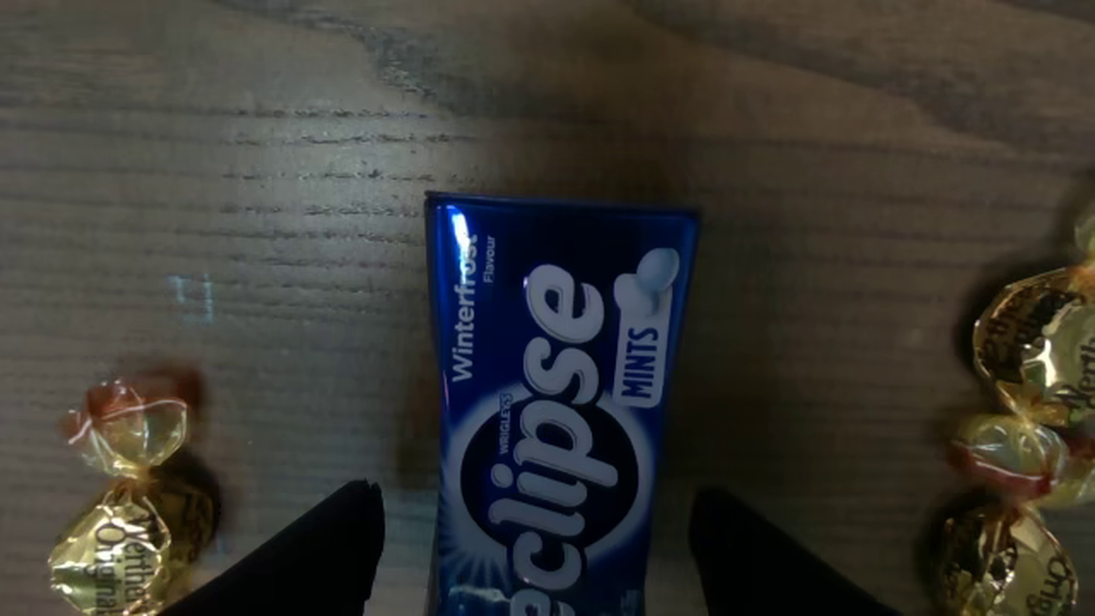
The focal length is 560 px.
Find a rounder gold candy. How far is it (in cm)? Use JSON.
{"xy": [1005, 565], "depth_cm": 10.1}
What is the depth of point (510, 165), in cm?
9.7
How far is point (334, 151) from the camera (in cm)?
9.6
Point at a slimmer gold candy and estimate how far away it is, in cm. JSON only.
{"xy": [127, 548], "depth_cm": 9.6}
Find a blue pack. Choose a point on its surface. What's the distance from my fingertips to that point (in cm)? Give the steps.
Where the fingertips would meet: pixel (545, 485), depth: about 9.9 cm
Blue pack: pixel (556, 274), depth: about 7.8 cm
Forward = object depth - fingertip depth = 7.8 - 9.9 = -2.1 cm
Right of the fingertips: about 0.1 cm
Down from the fingertips: about -3.6 cm
Distance = sqrt(forward^2 + right^2 + down^2) = sqrt((-2.1)^2 + 0.1^2 + (-3.6)^2) = 4.2 cm
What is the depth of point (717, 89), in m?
0.095
